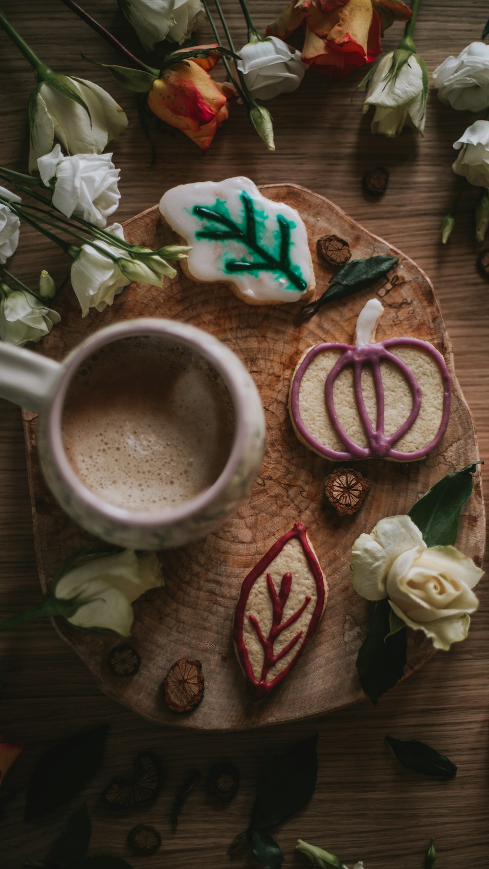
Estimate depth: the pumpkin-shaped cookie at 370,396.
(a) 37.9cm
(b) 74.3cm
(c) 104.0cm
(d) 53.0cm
(a)
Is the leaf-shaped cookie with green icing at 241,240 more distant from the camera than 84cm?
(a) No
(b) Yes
(a)
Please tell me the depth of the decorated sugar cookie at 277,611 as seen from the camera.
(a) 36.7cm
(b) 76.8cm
(a)
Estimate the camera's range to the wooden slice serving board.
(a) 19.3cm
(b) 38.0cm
(b)
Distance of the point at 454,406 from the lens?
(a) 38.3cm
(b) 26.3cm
(a)
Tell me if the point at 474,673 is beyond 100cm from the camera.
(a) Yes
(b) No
(b)
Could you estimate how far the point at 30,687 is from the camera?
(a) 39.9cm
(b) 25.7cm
(a)
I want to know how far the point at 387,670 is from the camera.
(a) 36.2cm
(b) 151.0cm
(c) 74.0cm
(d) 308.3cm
(a)
